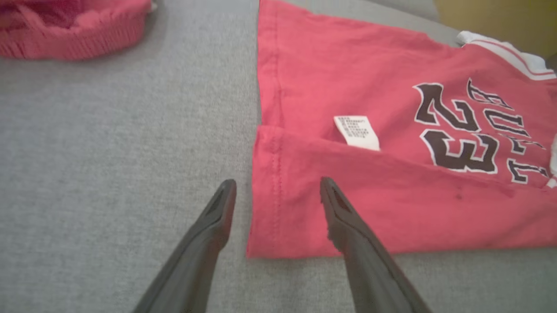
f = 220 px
what is distance of the spot at (433, 272) to the camera
Answer in mm. Just the number.
138

The spot at (386, 52) vs the spot at (282, 238), which is nearer the lens?
spot at (282, 238)

Check which of the spot at (408, 45) and the spot at (275, 294) is farther from the camera.
spot at (408, 45)

Of the two, the spot at (275, 143) and the spot at (230, 16), which one is farther back?
spot at (230, 16)

